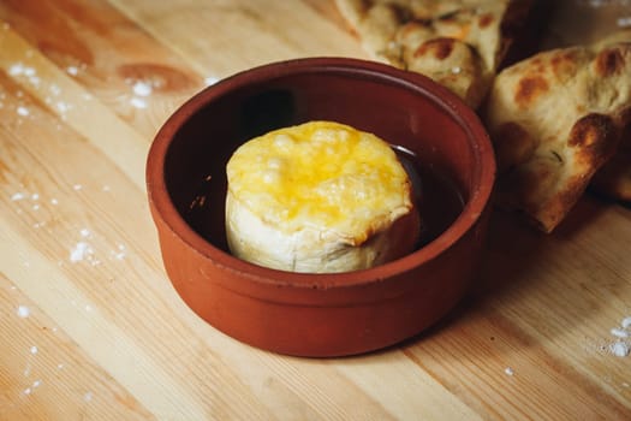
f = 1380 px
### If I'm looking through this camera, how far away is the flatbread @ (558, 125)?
It's 65 cm away.

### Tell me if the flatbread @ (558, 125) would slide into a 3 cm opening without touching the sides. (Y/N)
N.

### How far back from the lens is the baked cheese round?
Approximately 57 cm.

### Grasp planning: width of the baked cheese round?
I'd put it at 8 cm.

